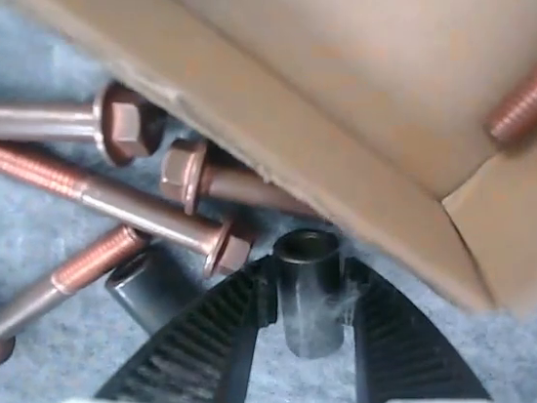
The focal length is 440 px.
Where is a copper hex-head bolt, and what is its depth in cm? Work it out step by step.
Position in the image: (121, 122)
Edge pixels: (22, 103), (162, 134)
Span in pixels = √((162 − 22)² + (134 − 103)²) = 143 px
Actual span ≈ 3.4 cm
Depth = focal length × actual span / span in pixels = 440 × 3.4 / 143 = 10.5 cm
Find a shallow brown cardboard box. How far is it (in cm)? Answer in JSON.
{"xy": [351, 81], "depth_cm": 11.1}
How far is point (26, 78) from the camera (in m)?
0.113
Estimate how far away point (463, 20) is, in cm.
10.6
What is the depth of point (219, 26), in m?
0.105
